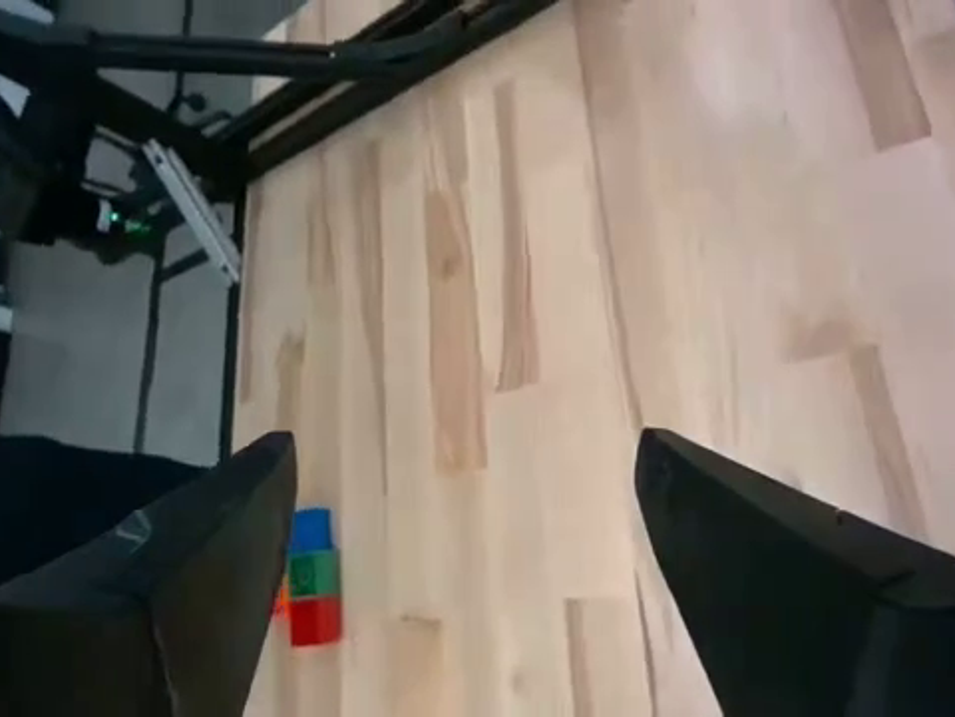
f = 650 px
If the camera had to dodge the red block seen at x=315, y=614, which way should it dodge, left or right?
right

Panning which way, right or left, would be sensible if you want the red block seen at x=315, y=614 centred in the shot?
left

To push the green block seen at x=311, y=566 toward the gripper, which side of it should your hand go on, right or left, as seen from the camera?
left

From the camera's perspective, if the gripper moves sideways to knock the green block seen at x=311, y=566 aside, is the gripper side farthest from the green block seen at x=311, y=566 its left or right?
right

